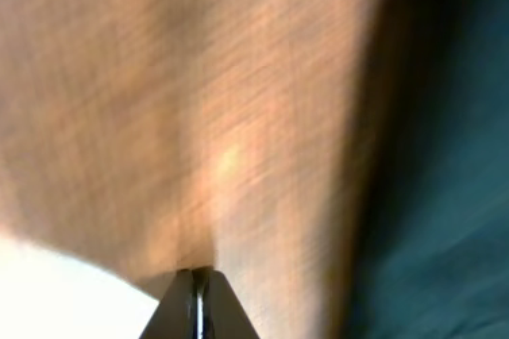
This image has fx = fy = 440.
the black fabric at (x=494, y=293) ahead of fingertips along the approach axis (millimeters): 33
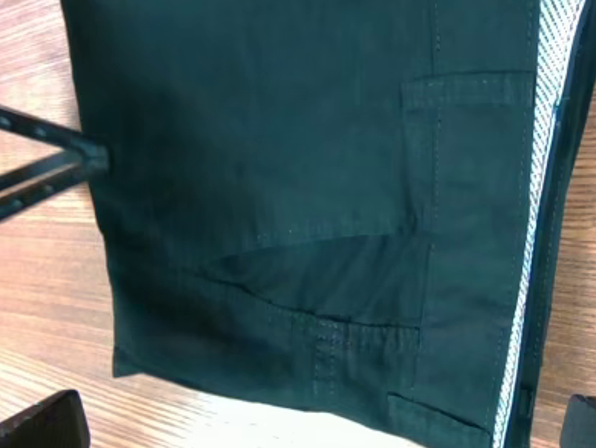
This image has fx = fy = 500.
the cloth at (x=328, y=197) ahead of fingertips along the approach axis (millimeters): 159
